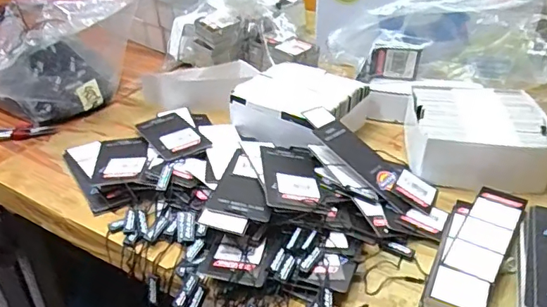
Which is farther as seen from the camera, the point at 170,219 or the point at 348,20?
the point at 348,20

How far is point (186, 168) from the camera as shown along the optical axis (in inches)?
18.30

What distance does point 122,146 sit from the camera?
0.530 m

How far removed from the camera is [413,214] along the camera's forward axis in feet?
1.432

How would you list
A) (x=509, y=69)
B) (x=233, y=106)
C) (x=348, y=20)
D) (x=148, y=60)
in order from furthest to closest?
(x=148, y=60) → (x=348, y=20) → (x=509, y=69) → (x=233, y=106)

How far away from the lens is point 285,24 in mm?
642

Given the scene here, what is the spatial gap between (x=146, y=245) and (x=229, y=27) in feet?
1.068

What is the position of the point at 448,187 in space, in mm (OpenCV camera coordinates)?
(163, 32, 485)

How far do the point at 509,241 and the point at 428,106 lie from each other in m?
0.162

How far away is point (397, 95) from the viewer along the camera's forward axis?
58.4 centimetres

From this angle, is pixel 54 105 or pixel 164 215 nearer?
pixel 164 215

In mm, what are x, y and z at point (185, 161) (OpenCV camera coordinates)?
(-83, 8, 476)

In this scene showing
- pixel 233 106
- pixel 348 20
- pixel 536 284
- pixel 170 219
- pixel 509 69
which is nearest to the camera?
pixel 536 284

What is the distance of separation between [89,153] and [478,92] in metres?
0.405

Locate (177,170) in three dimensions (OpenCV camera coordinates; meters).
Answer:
(-0.087, 0.016, 0.456)

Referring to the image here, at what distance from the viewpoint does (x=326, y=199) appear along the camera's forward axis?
0.426 metres

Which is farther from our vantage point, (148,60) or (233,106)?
(148,60)

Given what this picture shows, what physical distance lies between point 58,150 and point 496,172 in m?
0.431

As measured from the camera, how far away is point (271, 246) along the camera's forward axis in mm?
392

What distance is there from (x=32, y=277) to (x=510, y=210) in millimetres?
499

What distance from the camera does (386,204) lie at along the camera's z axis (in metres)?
0.436

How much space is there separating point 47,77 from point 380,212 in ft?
1.386

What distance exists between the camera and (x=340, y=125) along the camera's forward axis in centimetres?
49.6
